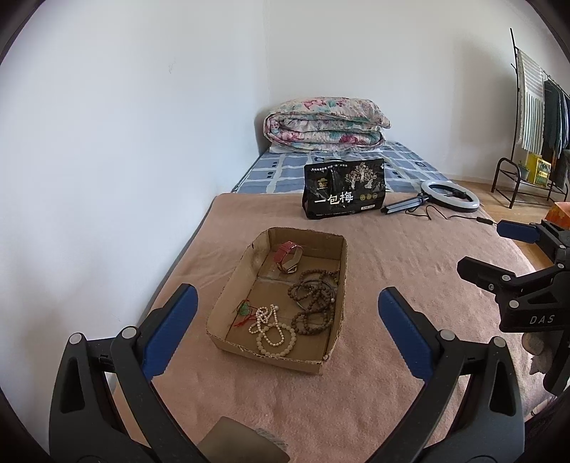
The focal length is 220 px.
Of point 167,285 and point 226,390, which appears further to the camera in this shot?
point 167,285

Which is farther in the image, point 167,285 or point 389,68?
point 389,68

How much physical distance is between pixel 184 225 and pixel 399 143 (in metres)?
1.604

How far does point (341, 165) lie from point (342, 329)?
15.59 inches

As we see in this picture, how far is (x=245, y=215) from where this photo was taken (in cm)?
62.7

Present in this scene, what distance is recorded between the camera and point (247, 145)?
1042 mm

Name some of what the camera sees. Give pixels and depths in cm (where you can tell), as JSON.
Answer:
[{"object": "white bead necklace", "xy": [273, 329]}, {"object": "clothes rack", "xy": [516, 107]}, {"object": "folded floral quilt", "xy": [326, 123], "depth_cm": 113.7}, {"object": "black printed bag", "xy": [344, 189], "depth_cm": 56.6}, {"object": "red-strapped watch", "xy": [288, 257]}, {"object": "ring light", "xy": [450, 197]}]

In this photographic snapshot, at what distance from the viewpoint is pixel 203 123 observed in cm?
59.5

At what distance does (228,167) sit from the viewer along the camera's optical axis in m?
0.810

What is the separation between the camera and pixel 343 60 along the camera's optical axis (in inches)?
49.59

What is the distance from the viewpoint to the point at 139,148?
34.9cm

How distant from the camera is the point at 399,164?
40.02 inches

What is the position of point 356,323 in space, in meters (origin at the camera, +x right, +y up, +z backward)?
(0.113, -0.158, -0.314)

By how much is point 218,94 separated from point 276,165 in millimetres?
487

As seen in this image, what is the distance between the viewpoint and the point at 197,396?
21.8 centimetres

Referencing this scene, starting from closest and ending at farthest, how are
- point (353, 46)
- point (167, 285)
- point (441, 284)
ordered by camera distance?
point (441, 284) → point (167, 285) → point (353, 46)

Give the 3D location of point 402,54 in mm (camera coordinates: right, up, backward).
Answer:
(902, 1321, -1134)

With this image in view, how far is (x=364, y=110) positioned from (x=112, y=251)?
49.36 inches
